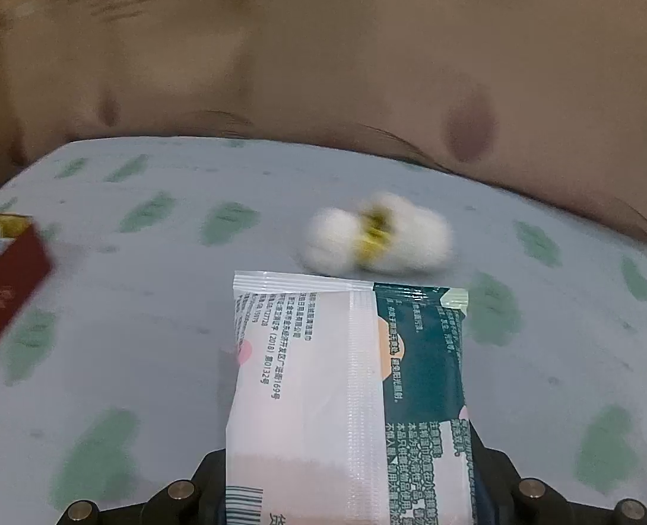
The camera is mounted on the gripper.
Input: Figure out whether the point at (630,244) or the white plush bee at (379,239) is nearer the camera.
A: the point at (630,244)
B: the white plush bee at (379,239)
Output: B: the white plush bee at (379,239)
Input: Figure out whether the point at (484,25) or the point at (273,147) is nearer the camera.
A: the point at (484,25)
B: the point at (273,147)
Output: A: the point at (484,25)
Input: Figure out whether the point at (540,423) or the point at (193,198) is nearer the camera.
A: the point at (540,423)
B: the point at (193,198)
Output: A: the point at (540,423)
Input: Figure out whether the point at (637,134) or the point at (631,442) is nearer the camera.
A: the point at (637,134)
B: the point at (631,442)
Output: B: the point at (631,442)
Input: Estimate the true distance between the point at (193,198) and the white plush bee at (379,239).
A: 7.9 inches
B: 4.7 inches
Output: A: 7.9 inches
Input: In the actual world, the point at (484,25) is how far from the point at (630,244)?
A: 12.0 inches
B: 24.5 inches
C: 34.9 inches
D: 17.1 inches
Output: A: 12.0 inches
